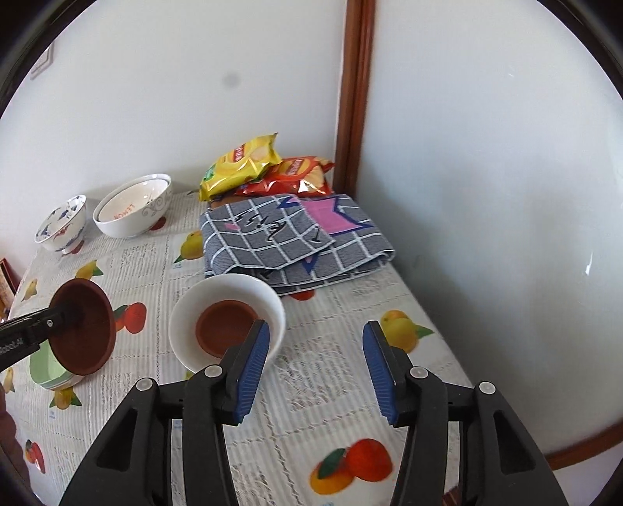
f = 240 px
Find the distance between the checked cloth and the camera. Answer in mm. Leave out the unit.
358
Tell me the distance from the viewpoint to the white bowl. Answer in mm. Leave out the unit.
250
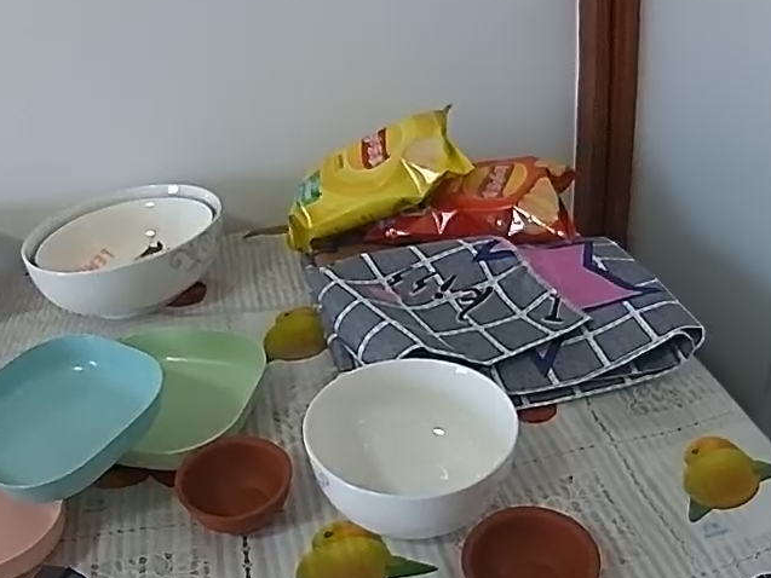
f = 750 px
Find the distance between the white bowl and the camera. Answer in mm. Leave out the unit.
460
